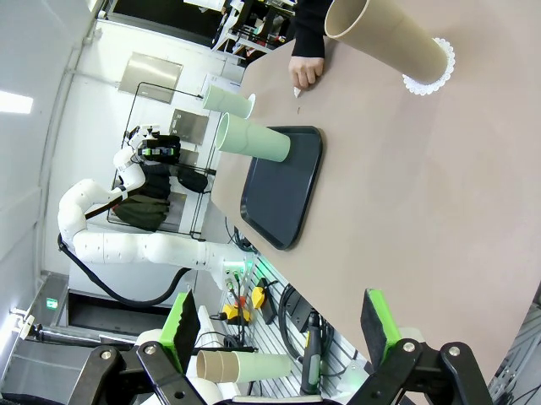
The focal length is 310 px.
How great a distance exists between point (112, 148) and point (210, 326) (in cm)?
362.3

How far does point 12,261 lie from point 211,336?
10.839 ft

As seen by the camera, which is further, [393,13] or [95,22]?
[95,22]

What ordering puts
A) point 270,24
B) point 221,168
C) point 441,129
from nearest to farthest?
point 441,129, point 221,168, point 270,24

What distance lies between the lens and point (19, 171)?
8.491 ft

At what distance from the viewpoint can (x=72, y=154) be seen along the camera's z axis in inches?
145.68

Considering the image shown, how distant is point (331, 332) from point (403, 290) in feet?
1.196

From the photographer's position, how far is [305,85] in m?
0.650

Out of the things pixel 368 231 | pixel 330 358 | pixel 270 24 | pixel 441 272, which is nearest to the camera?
pixel 441 272

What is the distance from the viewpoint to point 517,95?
24.2cm

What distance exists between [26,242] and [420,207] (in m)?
4.516

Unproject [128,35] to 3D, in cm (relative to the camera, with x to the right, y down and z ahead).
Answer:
(-203.5, -253.0, 352.8)

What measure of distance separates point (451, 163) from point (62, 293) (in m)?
5.488

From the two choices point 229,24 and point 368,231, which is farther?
point 229,24

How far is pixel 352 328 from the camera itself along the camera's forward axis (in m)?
0.424

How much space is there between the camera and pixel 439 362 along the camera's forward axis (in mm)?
87

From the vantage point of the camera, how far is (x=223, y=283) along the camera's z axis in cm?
113.1

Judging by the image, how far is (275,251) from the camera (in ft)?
2.219

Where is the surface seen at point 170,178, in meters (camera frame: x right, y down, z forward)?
(-1.495, -0.513, 4.344)

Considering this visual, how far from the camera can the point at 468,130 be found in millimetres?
304

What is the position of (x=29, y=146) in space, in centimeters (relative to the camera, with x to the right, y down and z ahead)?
(-280.6, -77.5, 270.0)

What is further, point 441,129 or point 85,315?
point 85,315

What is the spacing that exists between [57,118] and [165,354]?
4.525 meters
